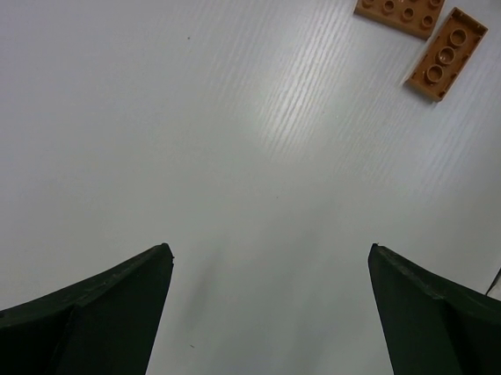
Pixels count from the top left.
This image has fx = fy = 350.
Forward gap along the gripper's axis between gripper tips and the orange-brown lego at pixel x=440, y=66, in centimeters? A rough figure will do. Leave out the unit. 18
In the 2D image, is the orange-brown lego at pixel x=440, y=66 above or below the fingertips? above
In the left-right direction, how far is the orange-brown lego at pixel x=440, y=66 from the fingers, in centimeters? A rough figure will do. 13 right
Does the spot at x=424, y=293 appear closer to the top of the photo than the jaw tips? no
